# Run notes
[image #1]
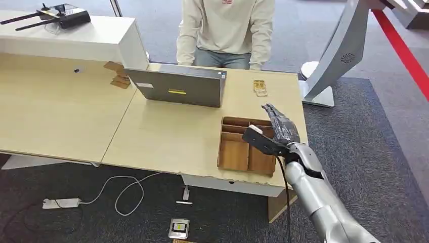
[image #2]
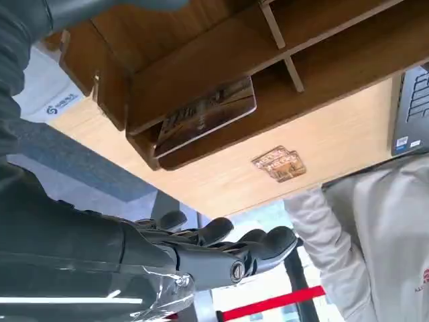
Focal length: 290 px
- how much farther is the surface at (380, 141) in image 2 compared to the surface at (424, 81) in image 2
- Just about 129 mm.
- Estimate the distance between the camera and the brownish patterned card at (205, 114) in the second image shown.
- I'd say 145 mm.
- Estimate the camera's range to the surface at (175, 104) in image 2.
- 170 mm or so.
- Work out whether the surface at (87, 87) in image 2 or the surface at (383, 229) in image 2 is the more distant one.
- The surface at (383, 229) in image 2, by depth.
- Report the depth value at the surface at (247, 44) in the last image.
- The surface at (247, 44) in the last image sits about 166 mm away.
